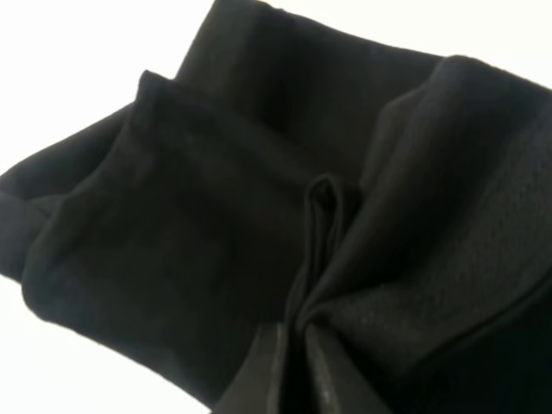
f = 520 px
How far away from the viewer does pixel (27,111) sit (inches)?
about 9.5 in
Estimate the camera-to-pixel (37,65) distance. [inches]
about 9.6 in
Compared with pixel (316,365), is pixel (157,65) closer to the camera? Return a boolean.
false
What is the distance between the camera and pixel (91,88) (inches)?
about 9.4 in
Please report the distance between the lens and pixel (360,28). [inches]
about 8.9 in
